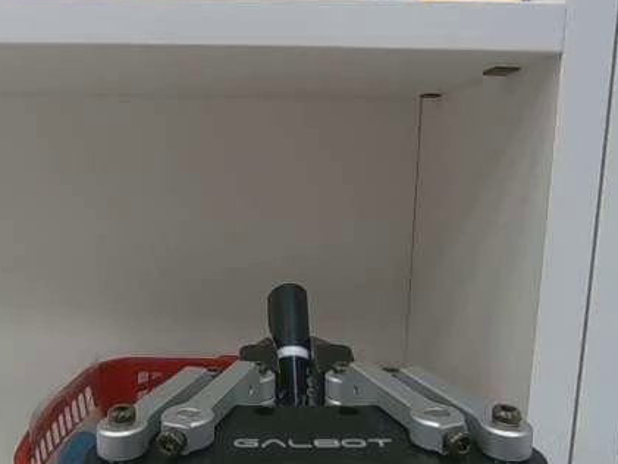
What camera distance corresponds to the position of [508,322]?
260 mm

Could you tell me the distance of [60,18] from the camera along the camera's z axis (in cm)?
20.5

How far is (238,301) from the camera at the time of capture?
46.3cm

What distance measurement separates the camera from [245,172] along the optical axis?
1.468ft

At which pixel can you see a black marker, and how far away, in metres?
(291, 339), 0.199 metres

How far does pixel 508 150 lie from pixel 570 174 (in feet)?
0.151

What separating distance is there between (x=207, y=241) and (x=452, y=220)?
0.197 metres

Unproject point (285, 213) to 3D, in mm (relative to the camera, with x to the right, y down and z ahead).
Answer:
(-19, -15, 454)

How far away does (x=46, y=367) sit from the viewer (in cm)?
46.5

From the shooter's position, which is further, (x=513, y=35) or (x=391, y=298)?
(x=391, y=298)

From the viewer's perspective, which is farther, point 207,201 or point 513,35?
point 207,201

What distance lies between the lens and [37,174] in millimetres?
441

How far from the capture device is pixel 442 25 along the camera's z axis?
209mm

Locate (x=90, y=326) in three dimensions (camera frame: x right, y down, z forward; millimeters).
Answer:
(-180, 78, 461)

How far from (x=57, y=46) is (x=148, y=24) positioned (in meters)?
0.038

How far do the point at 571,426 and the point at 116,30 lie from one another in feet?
0.767

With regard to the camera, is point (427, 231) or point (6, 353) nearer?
point (427, 231)

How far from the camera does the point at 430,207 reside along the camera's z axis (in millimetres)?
406
